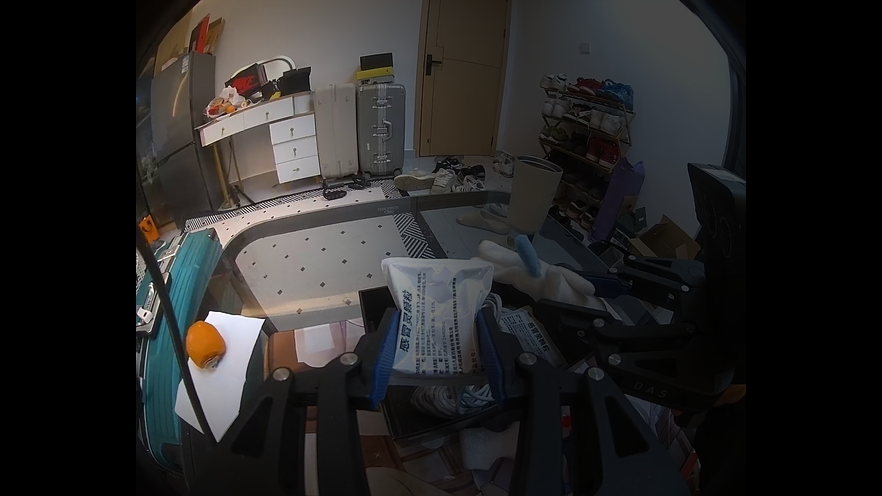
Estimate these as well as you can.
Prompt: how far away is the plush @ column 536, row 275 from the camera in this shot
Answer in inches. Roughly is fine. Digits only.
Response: 6

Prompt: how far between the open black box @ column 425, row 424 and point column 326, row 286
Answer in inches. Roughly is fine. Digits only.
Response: 8

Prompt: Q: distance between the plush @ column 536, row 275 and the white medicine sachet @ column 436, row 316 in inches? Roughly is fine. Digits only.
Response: 3

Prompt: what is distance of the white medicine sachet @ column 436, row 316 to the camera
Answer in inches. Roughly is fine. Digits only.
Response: 5

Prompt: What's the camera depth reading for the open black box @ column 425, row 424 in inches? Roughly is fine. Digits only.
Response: 6

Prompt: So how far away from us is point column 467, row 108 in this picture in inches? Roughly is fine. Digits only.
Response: 80

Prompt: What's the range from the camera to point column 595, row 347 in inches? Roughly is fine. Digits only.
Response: 4

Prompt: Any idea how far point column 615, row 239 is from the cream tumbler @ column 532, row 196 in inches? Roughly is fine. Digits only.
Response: 45

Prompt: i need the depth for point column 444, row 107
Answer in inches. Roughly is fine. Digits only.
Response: 77

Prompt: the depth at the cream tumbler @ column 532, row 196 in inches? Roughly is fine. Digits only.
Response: 14

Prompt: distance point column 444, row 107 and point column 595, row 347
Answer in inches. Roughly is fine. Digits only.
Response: 93

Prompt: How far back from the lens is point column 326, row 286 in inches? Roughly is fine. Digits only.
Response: 11

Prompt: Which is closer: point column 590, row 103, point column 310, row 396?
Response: point column 310, row 396

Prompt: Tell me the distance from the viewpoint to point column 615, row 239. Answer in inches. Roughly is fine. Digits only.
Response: 43

